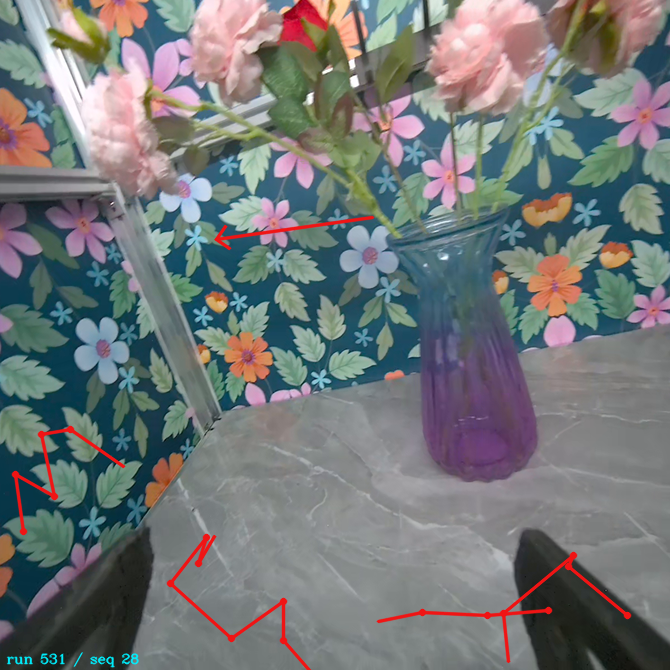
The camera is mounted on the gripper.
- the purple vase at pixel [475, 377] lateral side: right
